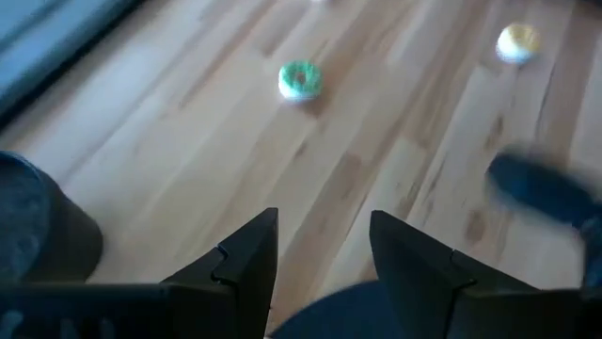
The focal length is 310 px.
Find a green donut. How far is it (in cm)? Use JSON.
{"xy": [299, 76], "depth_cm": 34.5}
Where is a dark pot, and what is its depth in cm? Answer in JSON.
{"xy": [51, 236], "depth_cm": 19.8}
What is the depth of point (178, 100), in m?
0.348
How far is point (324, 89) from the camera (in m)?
0.363
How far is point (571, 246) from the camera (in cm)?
30.8
